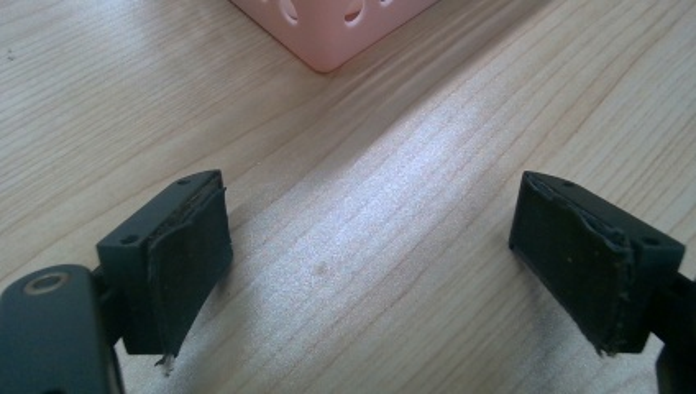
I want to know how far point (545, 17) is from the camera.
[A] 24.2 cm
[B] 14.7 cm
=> [B] 14.7 cm
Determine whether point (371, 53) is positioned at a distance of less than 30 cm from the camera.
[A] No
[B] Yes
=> [B] Yes
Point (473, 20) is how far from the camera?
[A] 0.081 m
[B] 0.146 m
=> [B] 0.146 m
